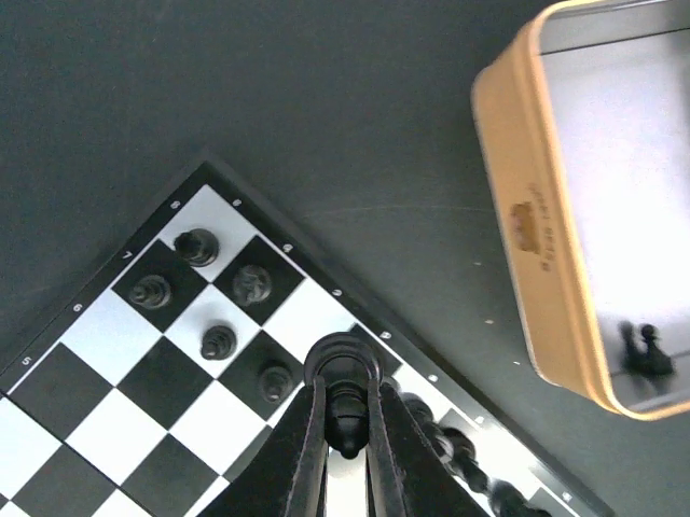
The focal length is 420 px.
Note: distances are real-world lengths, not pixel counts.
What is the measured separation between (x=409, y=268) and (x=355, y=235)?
33 mm

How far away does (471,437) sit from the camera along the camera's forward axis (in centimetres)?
20.8

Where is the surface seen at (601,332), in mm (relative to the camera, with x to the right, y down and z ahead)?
(142, 39, 233)

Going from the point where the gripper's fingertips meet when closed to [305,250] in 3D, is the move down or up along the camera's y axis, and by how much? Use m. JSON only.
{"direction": "up", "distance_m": 0.038}

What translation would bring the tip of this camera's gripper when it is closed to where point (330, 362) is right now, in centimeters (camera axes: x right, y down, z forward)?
(-0.4, -1.0, 0.2)

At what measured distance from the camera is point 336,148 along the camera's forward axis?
219 mm

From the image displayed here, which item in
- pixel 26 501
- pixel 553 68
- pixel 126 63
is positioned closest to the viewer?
pixel 26 501

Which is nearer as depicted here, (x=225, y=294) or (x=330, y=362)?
(x=330, y=362)

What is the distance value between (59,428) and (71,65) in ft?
0.56

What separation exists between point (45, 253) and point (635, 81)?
1.073 feet

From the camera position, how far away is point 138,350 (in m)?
0.19

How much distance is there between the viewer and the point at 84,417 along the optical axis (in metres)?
0.19

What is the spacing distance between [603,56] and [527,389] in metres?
0.19

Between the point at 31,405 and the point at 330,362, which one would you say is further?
the point at 31,405

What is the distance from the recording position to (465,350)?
0.23 metres

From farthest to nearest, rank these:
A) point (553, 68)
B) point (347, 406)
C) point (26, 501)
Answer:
point (553, 68) → point (26, 501) → point (347, 406)

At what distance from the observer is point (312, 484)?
61mm

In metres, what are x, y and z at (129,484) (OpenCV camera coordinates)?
(-0.098, 0.101, 0.189)

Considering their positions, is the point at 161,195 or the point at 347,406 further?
the point at 161,195

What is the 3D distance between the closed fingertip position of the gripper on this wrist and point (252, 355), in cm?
11.0

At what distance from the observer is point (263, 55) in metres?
0.22

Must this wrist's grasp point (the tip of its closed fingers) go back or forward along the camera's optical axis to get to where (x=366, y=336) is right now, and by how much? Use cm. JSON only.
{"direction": "forward", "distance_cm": 10.7}

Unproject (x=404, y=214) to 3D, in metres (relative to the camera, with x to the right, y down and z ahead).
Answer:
(0.031, -0.025, 0.223)

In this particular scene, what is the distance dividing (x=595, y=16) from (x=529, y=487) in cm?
25.6

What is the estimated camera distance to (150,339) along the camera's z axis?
191mm

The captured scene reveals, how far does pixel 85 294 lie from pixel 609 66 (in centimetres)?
29.8

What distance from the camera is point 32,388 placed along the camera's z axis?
0.607ft
